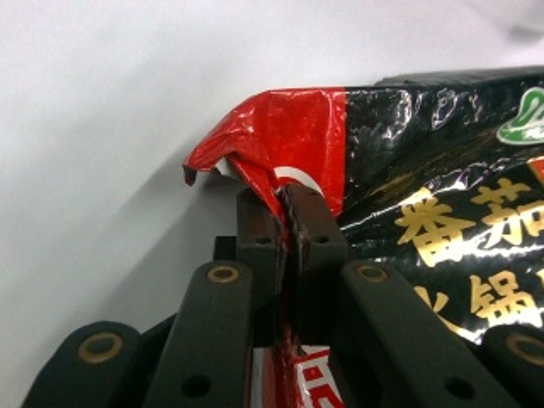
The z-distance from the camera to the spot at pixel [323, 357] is 8.7 centimeters.
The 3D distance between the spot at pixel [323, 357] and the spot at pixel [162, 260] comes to 5.9 centimeters.
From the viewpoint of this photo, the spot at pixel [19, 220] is 11.2 centimeters away.
